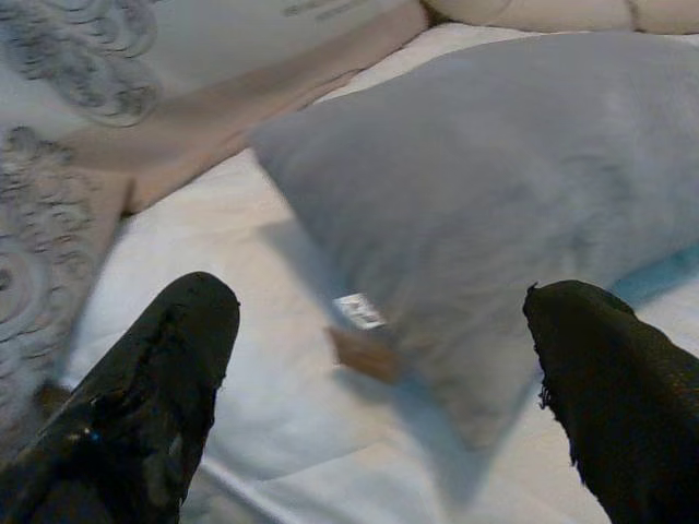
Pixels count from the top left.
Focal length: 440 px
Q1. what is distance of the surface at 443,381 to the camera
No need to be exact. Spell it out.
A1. Two hundred twenty-two millimetres

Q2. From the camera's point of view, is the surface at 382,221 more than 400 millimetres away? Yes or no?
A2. No

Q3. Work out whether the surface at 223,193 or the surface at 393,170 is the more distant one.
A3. The surface at 223,193

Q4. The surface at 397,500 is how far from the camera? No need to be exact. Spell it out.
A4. Two hundred sixty-eight millimetres

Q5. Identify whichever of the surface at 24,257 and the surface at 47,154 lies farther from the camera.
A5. The surface at 47,154

